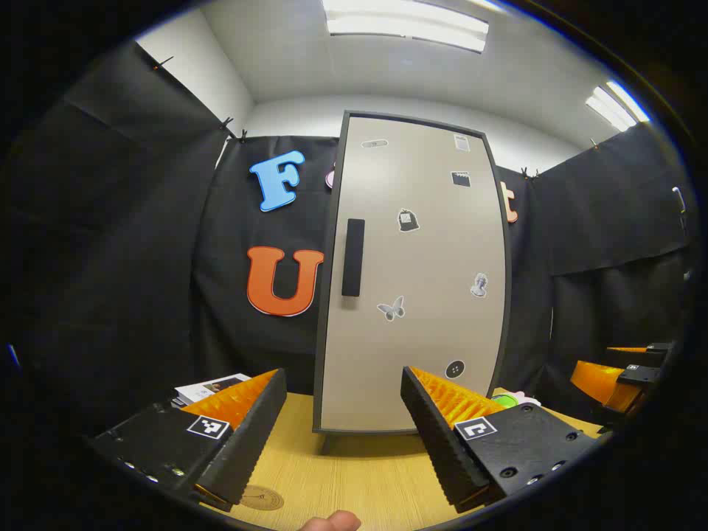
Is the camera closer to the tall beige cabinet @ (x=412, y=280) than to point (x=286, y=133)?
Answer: yes
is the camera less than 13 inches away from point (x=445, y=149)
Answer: no
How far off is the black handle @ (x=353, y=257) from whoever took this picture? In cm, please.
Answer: about 41.5 centimetres
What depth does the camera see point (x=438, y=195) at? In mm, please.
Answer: about 453 millimetres
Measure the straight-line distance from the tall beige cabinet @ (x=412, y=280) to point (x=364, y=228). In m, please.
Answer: about 0.140 metres
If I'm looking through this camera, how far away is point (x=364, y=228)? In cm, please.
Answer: about 43.3 centimetres
